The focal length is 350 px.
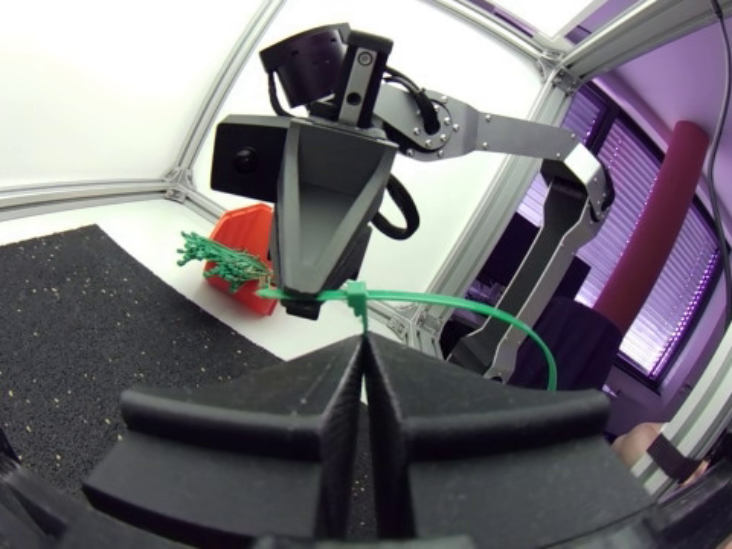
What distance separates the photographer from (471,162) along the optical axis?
0.747 meters

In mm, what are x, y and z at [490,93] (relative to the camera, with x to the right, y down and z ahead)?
(294, -418, 693)

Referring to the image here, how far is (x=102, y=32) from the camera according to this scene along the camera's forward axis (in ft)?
1.062

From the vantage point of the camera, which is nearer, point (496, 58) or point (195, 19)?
point (195, 19)

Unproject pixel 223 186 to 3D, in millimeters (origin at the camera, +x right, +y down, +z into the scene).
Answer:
(-83, -50, 185)

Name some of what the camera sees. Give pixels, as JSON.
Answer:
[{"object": "tie", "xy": [465, 302]}]

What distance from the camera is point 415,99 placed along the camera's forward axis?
22.8 centimetres

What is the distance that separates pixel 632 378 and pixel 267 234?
3.475 metres

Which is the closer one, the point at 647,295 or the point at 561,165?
the point at 561,165

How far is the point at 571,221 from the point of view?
1.174 ft

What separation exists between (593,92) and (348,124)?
2.904 meters

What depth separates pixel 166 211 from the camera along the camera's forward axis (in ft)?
2.253

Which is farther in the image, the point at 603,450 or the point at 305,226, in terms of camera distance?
the point at 305,226

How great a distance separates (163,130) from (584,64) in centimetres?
96.5

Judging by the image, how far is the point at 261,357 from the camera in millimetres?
439

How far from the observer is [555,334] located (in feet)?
2.996

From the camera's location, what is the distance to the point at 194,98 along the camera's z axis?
68.1 centimetres

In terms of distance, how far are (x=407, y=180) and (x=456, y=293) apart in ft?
0.942
